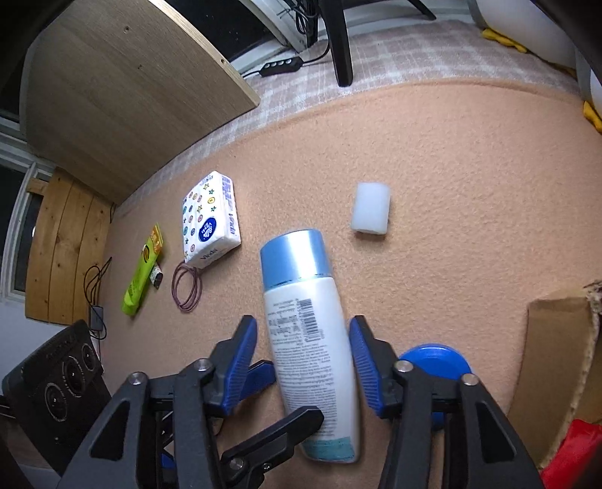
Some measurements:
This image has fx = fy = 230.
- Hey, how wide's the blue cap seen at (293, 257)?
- 3.9 cm
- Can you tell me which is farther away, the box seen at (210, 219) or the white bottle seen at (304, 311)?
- the box
